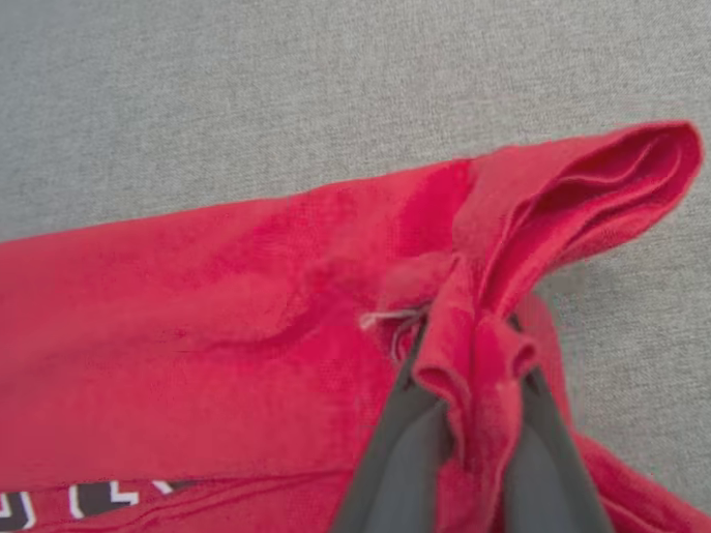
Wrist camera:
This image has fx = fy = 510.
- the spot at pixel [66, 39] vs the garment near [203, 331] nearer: garment near [203, 331]
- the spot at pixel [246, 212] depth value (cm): 18.9
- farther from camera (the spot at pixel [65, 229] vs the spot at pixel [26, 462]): spot at pixel [65, 229]
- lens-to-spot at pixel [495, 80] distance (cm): 18.8
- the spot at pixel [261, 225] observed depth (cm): 18.4
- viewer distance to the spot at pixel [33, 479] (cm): 17.9
